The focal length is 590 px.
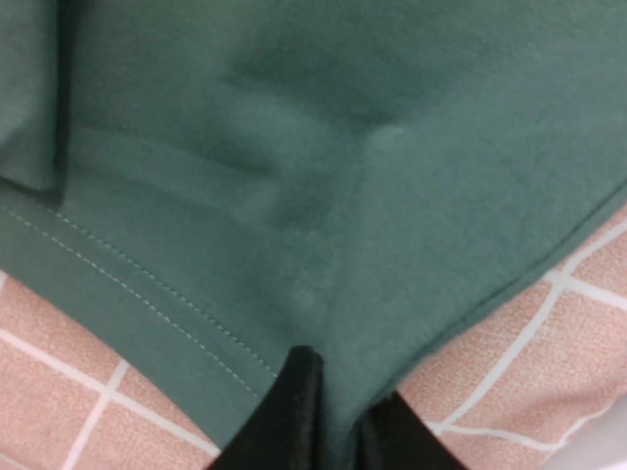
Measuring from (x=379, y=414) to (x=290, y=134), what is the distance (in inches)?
2.45

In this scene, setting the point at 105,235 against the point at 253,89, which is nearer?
the point at 253,89

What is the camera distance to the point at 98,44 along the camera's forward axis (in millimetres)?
124

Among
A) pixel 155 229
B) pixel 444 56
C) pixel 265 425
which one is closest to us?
pixel 265 425

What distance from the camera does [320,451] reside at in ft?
0.303

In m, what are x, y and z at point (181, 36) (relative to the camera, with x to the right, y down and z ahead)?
(-0.027, -0.040, 0.121)

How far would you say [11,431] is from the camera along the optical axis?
0.572 feet

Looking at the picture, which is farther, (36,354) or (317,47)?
(36,354)

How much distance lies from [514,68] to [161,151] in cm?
7.6

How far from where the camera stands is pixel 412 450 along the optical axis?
0.255 feet

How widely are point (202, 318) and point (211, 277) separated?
0.035 ft

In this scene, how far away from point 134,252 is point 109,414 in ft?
0.170

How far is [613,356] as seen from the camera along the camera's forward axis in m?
0.131

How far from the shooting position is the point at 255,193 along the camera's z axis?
0.430ft

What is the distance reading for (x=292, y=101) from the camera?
0.122m

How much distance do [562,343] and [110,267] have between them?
107 mm

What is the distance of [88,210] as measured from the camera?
0.467 feet

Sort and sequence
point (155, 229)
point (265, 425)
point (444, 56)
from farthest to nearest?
point (155, 229) > point (444, 56) > point (265, 425)

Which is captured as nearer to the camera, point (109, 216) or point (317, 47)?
point (317, 47)

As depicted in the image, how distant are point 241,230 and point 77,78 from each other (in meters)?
0.048

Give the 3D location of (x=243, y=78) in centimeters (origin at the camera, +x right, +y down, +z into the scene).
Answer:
(-1.4, -3.2, 12.1)

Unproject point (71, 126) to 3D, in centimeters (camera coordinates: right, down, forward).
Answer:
(-5.4, -2.4, 13.4)

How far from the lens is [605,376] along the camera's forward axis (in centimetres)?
13.4
